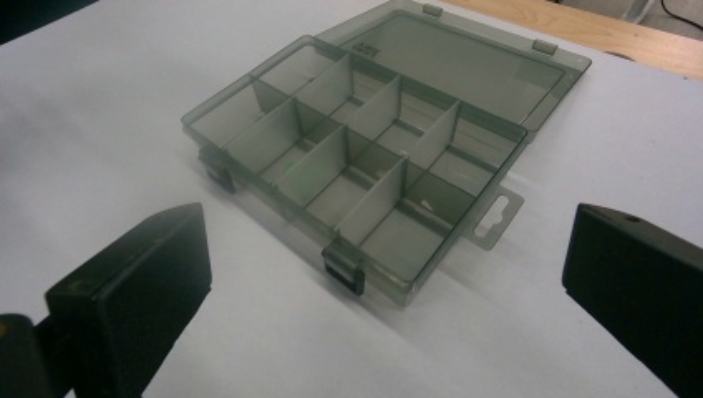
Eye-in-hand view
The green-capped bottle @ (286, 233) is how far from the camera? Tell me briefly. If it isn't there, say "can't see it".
can't see it

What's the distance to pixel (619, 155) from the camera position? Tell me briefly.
Pixel (619, 155) lies at roughly 25.7 cm from the camera.

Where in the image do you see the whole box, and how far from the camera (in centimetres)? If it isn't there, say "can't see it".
(365, 176), 26.0 cm

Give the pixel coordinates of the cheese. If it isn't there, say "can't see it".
can't see it

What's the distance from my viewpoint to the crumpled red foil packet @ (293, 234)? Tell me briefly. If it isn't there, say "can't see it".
can't see it

